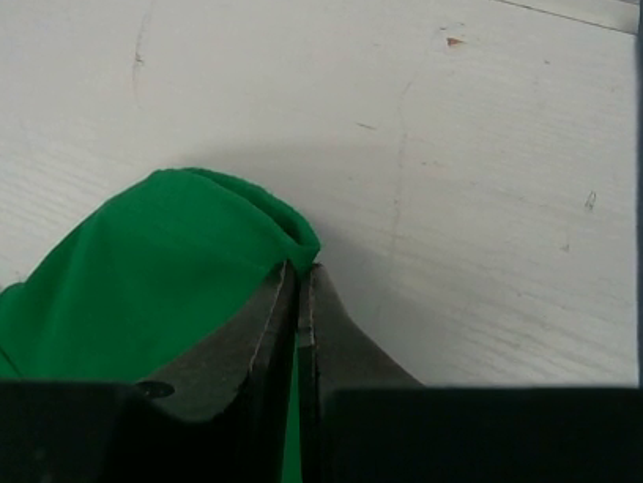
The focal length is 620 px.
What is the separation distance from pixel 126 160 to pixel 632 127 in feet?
0.661

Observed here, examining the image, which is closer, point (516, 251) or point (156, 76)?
point (516, 251)

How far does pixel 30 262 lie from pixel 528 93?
0.215 m

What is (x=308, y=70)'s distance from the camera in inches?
9.90

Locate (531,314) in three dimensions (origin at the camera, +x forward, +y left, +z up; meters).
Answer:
(0.224, -0.076, -0.026)

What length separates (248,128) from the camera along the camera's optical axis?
25.2cm

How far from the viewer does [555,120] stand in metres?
0.232

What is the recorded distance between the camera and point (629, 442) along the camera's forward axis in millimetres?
34

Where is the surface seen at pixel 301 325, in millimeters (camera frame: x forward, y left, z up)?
(109, 3, -15)

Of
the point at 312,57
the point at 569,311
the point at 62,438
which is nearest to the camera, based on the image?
the point at 62,438

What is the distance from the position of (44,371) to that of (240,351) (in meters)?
0.172

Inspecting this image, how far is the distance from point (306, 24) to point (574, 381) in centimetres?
17.3

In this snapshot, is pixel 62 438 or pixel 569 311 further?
pixel 569 311

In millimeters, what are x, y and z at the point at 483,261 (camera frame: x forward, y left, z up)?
(229, -60, -7)

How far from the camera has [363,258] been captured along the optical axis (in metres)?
0.237

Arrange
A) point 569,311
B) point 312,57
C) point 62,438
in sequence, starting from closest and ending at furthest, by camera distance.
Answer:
point 62,438 → point 569,311 → point 312,57

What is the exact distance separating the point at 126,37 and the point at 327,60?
3.60 inches

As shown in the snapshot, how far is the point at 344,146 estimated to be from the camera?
9.62 inches

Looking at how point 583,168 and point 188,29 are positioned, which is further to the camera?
point 188,29

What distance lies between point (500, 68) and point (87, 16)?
18.2cm

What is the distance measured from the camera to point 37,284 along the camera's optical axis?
0.241 m

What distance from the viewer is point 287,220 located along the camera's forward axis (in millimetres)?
188

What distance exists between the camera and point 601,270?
0.727 feet
